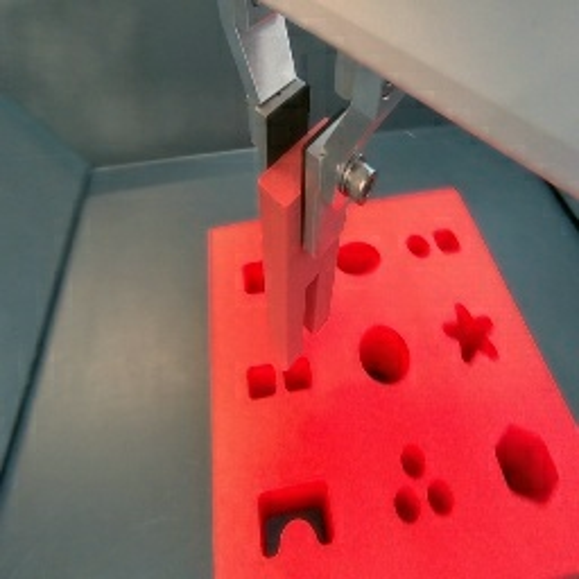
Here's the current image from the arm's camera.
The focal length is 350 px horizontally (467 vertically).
What's the depth of the point at (x=134, y=188) in this frame?
1) 29.2 in 2) 16.2 in
2
What distance is the point at (x=159, y=489) from the camera at?
1) 20.8 in 2) 14.5 in 3) 29.8 in 4) 10.1 in
4
Of the point at (x=428, y=123) and the point at (x=496, y=317), which one is farther from the camera?
1) the point at (x=428, y=123) 2) the point at (x=496, y=317)
1
What's the range from the camera to the point at (x=204, y=353)?
1) 7.2 in 2) 12.1 in
2
How far do you reckon the point at (x=428, y=123) is from the point at (x=159, y=489)?
1) 4.2 in 2) 17.0 in 3) 10.7 in 4) 6.7 in
2
What's the depth of the point at (x=310, y=243) in this frame?
1) 5.6 in 2) 3.2 in
1
Report the depth value at the point at (x=134, y=21).
1) 9.0 in 2) 14.3 in
2
